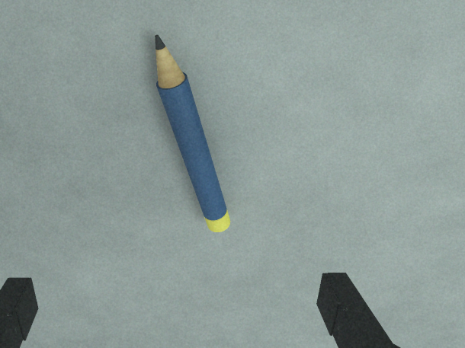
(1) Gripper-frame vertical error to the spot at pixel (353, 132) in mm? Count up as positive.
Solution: +31
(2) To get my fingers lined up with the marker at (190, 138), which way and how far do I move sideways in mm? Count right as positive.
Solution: +7
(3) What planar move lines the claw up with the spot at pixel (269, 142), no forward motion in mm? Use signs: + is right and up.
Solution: +51, +23
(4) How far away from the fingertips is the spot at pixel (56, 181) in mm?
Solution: 128
